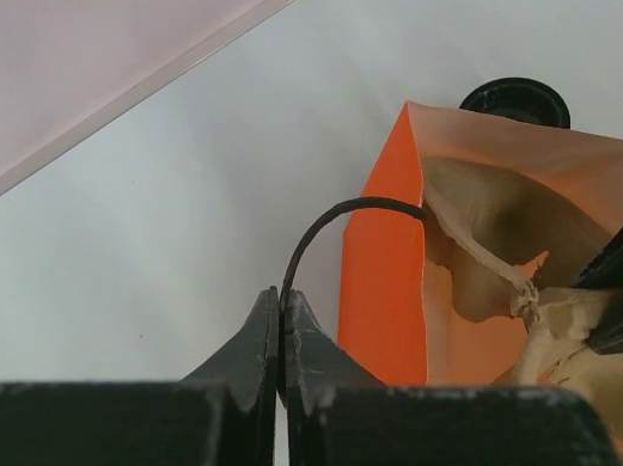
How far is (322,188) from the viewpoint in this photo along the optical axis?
0.50 m

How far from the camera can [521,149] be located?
9.71 inches

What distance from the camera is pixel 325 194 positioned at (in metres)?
0.50

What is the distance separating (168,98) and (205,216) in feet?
0.49

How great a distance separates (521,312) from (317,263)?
0.997 ft

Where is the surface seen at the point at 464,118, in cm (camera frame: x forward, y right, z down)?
(23.3, 7.5, -5.6)

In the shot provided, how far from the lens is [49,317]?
500 millimetres

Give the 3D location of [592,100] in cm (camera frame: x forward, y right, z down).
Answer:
(48.6, 28.4, -13.4)

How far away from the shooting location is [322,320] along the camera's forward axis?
47.2 centimetres

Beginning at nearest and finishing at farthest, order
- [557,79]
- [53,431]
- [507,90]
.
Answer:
[53,431] → [507,90] → [557,79]

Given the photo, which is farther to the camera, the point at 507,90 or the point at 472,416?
the point at 507,90

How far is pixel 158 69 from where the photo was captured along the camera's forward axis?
1.784 ft

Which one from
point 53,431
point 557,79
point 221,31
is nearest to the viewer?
point 53,431

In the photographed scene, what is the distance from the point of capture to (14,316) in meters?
0.50

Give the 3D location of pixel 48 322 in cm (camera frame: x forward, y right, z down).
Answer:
(49.9, -29.2, 9.9)

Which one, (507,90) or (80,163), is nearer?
(507,90)

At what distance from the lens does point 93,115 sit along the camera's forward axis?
21.32 inches

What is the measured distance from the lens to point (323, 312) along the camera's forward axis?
47.4 centimetres

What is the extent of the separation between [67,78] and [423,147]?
418mm

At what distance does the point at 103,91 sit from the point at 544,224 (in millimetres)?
484

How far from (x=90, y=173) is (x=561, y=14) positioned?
54.4cm

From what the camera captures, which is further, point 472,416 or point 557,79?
point 557,79

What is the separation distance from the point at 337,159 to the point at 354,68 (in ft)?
0.35
